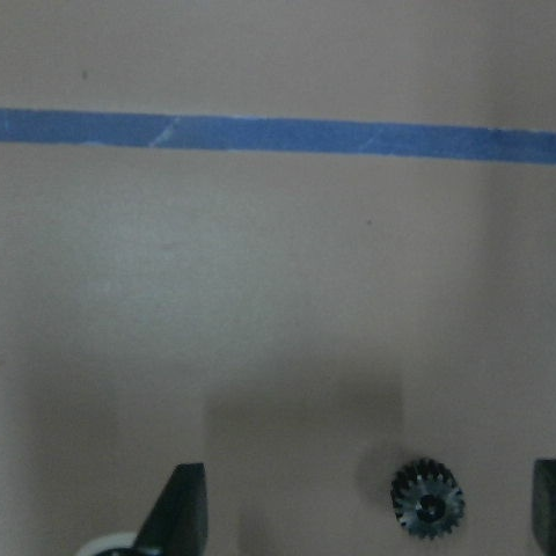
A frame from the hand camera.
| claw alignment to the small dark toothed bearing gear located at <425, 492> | Right: 19 mm, down: 9 mm. |
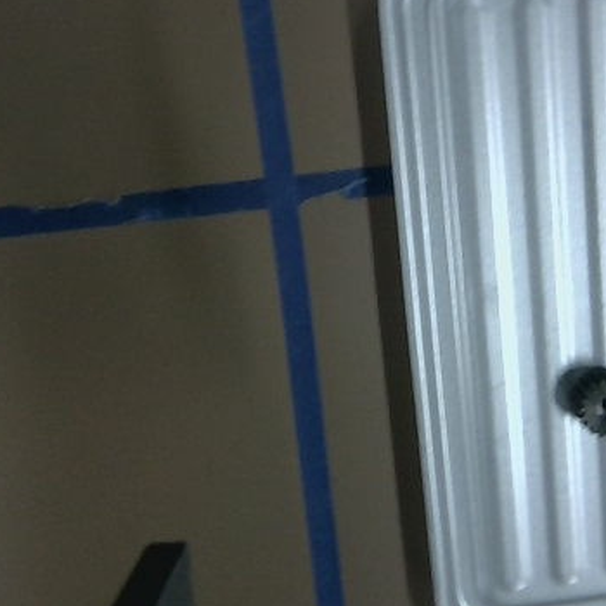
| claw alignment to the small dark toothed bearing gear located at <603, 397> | Right: 66 mm, up: 2 mm. |
